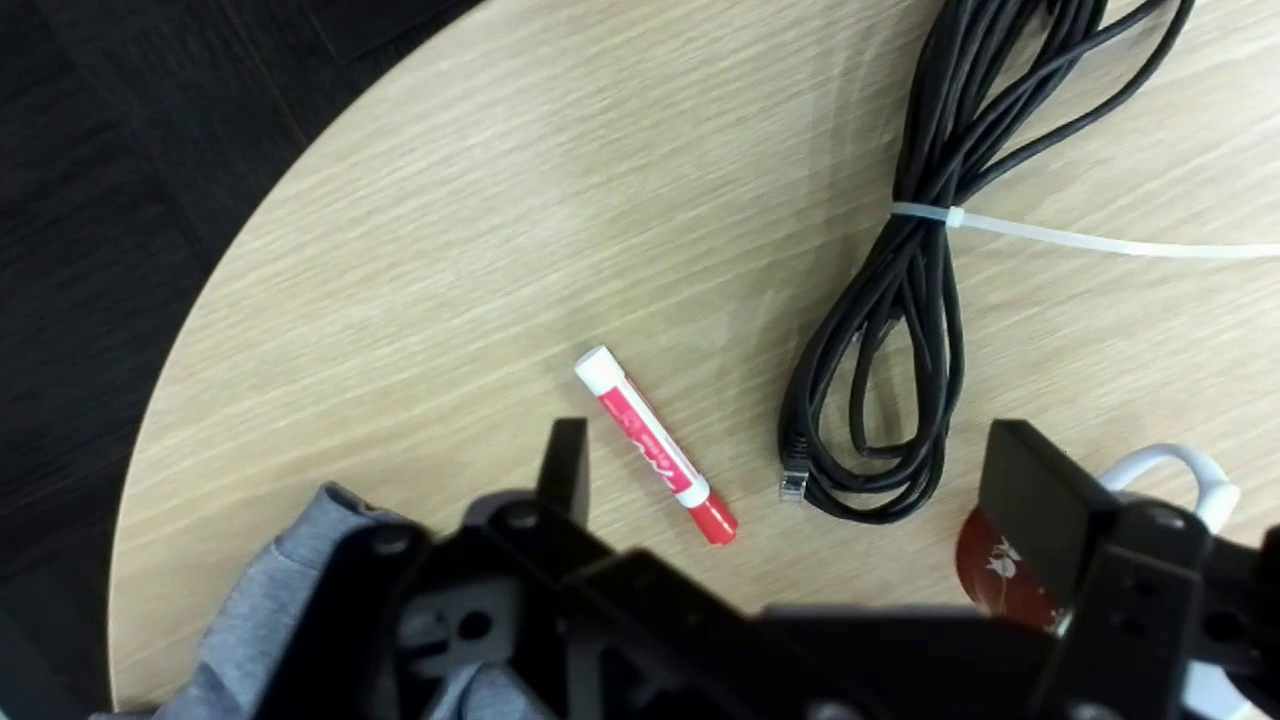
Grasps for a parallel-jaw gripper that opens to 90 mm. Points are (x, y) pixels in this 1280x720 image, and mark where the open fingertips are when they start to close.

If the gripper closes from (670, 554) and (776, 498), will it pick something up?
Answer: No

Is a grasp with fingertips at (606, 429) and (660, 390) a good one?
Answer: Yes

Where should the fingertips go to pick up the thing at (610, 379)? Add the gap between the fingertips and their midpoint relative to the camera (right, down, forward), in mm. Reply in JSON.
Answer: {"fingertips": [[629, 465], [690, 424]], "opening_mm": 38, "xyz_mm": [7, 42, 367]}

